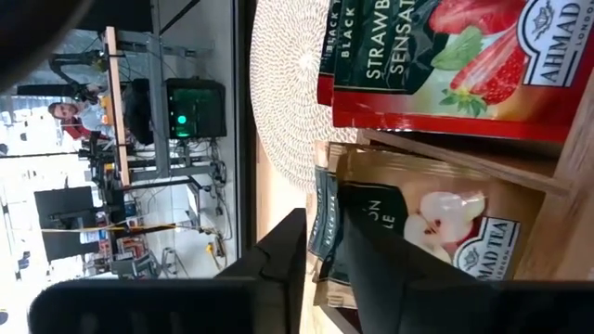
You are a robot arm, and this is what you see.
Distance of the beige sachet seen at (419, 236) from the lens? That's 9.5 cm.
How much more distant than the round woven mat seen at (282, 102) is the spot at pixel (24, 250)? The spot at pixel (24, 250) is farther by 254.9 cm.
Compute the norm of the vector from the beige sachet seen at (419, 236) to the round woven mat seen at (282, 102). Around 18.8 cm, point to point.
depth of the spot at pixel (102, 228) Roughly 212.0 cm from the viewpoint.
